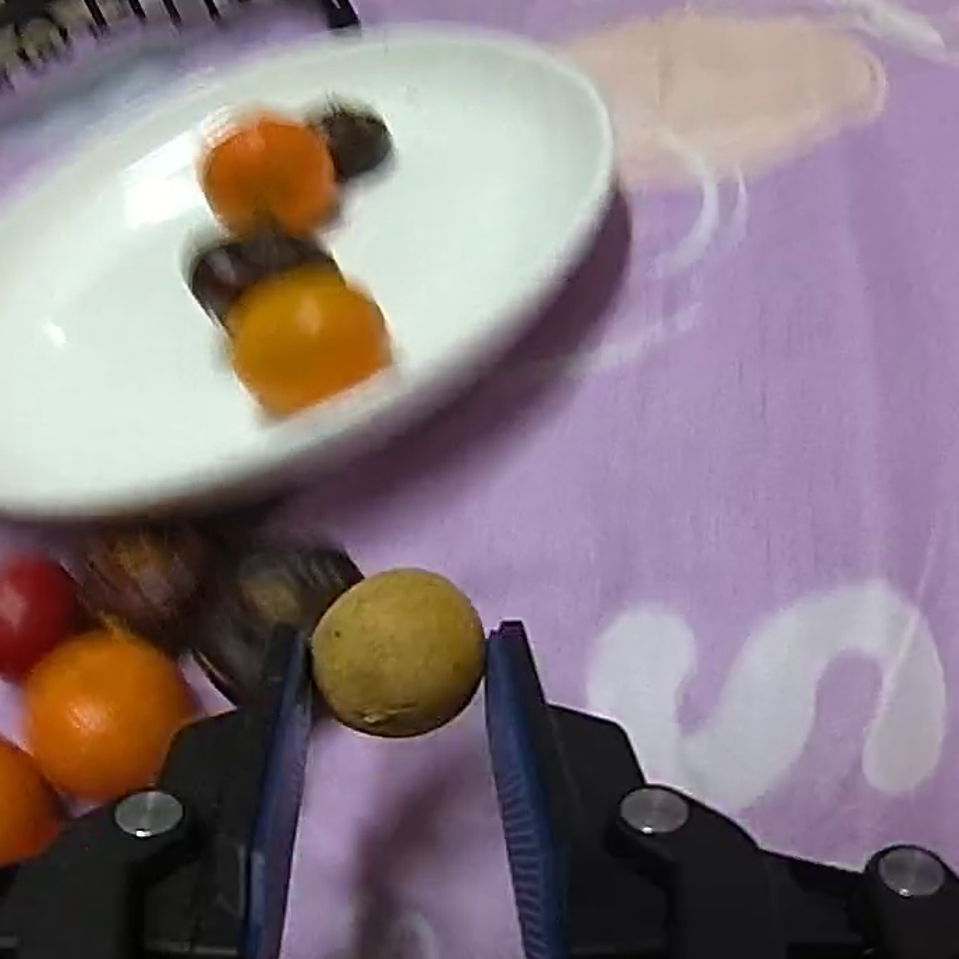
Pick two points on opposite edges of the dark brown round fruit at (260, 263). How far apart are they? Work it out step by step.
True size ≈ 3.6 cm
Edge pixels: (195, 295), (308, 240)
Apparent size = √((308 - 195)² + (295 - 240)²) = 126 px
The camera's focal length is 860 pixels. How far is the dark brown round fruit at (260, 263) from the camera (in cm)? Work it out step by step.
Depth = focal length × true size / apparent size = 860 × 3.6 / 126 = 24.6 cm
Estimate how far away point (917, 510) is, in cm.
15.7
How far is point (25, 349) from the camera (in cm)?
29.6
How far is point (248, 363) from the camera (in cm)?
21.3
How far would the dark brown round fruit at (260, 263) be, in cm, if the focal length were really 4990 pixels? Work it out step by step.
Depth = focal length × true size / apparent size = 4990 × 3.6 / 126 = 142.6 cm
